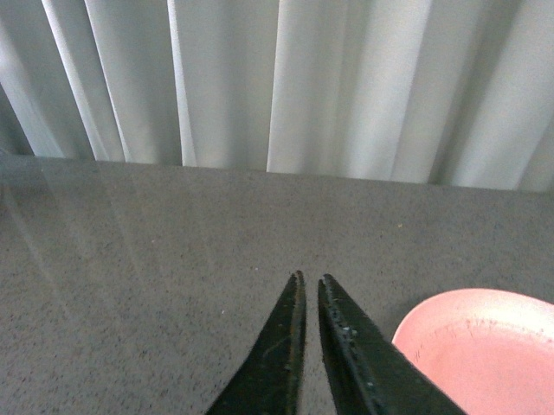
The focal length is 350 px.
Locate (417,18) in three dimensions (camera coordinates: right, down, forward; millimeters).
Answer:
(172, -237, 417)

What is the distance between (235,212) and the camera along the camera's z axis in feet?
1.649

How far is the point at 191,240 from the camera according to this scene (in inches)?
17.62

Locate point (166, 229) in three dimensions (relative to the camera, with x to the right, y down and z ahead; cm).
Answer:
(-14.9, 2.3, 46.8)

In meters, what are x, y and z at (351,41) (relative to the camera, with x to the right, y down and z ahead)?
(0.103, -0.233, 0.466)

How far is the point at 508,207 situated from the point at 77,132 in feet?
2.398

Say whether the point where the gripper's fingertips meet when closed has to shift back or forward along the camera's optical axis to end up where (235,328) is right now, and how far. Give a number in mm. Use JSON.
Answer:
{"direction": "forward", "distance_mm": 234}

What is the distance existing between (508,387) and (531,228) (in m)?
0.271

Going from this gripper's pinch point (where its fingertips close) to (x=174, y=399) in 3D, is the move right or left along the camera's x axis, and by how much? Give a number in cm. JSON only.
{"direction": "left", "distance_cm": 9.2}

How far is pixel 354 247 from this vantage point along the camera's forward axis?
43.4 centimetres

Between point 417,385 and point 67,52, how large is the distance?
60.4 cm

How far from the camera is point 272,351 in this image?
0.067 m

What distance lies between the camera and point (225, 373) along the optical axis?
11.69 inches

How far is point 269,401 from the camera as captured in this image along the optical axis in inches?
2.23

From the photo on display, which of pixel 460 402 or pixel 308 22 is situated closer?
pixel 460 402

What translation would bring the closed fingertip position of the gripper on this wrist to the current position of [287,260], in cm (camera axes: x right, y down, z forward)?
(0.5, 3.6, 31.3)

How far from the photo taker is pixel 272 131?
53.3 cm

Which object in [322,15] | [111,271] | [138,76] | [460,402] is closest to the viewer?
[460,402]

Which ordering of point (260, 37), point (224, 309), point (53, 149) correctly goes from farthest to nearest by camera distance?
point (53, 149) > point (260, 37) > point (224, 309)

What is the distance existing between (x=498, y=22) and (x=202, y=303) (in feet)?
1.611

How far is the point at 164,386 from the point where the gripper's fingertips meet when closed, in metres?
0.246

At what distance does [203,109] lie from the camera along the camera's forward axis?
0.529 m

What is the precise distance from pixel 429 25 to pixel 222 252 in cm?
38.0

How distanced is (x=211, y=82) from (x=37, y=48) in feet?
0.929

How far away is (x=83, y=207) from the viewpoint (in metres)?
0.516

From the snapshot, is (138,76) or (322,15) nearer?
(322,15)

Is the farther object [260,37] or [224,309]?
[260,37]
